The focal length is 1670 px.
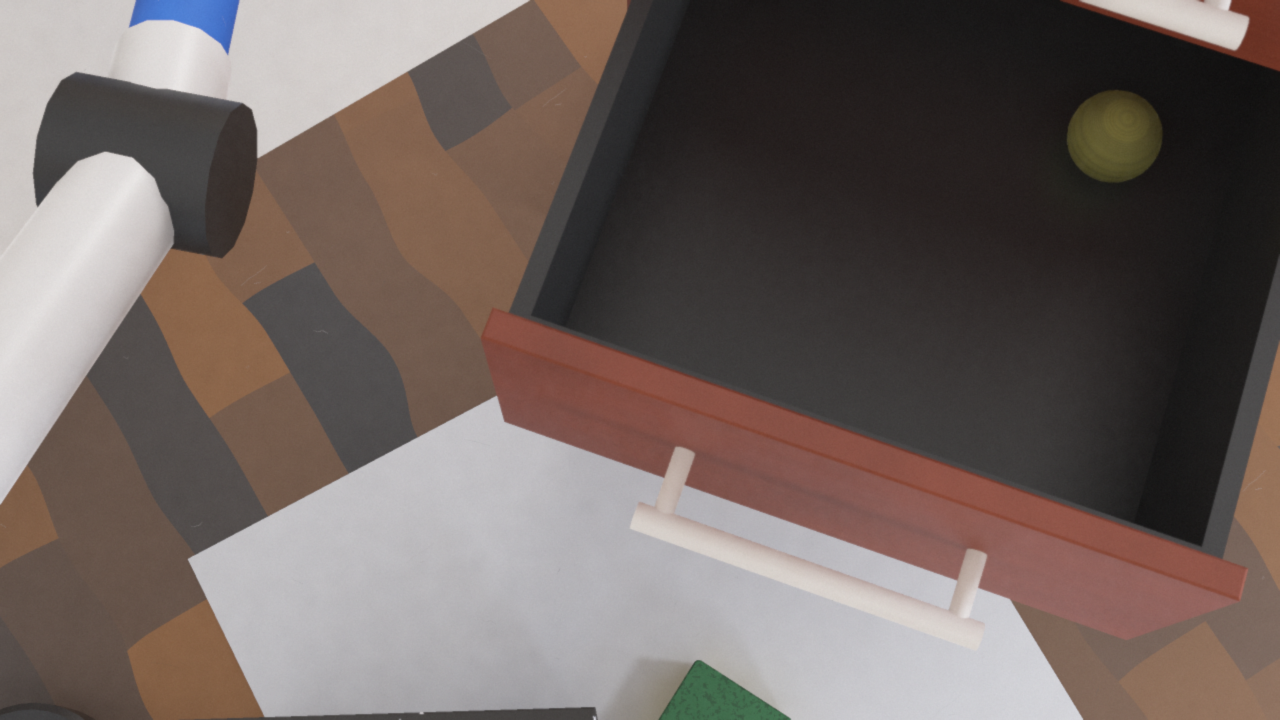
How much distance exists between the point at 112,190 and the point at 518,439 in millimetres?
330

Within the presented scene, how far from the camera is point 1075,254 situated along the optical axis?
730mm

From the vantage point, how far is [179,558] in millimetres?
992

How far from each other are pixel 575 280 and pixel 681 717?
34.4cm

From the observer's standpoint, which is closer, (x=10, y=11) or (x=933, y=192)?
(x=933, y=192)

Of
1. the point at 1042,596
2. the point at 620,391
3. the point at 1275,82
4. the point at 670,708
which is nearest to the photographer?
the point at 620,391

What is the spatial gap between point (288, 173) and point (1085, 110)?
537 mm

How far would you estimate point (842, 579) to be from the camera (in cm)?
62.2

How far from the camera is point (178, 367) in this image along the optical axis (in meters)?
1.023

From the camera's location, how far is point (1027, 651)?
98.4 centimetres

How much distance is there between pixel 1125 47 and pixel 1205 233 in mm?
94

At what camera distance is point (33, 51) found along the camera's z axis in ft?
5.810

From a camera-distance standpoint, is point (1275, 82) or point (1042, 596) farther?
point (1275, 82)

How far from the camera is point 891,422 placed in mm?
709

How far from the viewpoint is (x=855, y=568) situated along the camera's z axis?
3.267 ft

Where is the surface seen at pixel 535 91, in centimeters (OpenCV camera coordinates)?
(-6.7, -17.3, 107.4)

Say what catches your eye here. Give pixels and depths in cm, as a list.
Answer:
- ball (1114,136): 70.5 cm

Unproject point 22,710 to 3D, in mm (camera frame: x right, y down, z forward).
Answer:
(-346, 196, 934)
